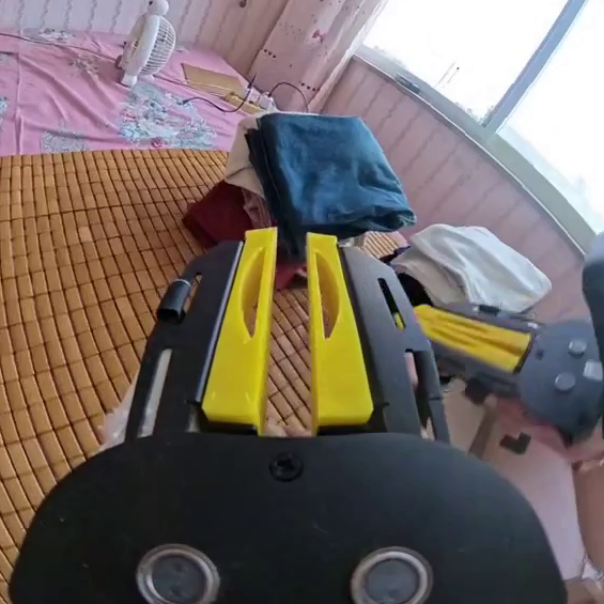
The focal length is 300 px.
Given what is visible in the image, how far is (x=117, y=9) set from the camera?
1148mm

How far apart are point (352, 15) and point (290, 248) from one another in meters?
1.982

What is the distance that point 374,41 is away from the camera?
1607mm

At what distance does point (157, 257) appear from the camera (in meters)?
0.744

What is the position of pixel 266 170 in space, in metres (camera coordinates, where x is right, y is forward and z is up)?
(-0.092, 0.721, 0.337)

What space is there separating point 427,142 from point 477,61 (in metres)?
0.682

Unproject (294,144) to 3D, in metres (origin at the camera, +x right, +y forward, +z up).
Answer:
(-0.019, 0.733, 0.420)

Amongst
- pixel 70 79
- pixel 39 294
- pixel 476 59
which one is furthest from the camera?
pixel 476 59

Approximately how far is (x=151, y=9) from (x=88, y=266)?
4.093 feet

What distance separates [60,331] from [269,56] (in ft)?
8.341

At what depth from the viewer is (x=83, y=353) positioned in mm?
530

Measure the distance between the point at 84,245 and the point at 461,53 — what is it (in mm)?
2267

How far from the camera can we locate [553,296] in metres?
1.453

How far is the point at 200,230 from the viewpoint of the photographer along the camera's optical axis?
0.836 m

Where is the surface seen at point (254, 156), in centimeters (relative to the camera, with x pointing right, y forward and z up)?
(-12.5, 71.7, 37.6)

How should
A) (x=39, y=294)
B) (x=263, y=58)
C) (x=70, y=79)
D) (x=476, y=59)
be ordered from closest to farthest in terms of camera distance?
(x=39, y=294) → (x=70, y=79) → (x=476, y=59) → (x=263, y=58)

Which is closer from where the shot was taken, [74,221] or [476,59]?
[74,221]

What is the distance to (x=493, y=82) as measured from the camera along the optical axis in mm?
1300

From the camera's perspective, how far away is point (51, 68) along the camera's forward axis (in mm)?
812

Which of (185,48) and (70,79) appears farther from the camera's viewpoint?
(185,48)

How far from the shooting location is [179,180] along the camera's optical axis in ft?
3.044

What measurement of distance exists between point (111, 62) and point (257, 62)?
1408 mm

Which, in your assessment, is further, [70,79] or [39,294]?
[70,79]
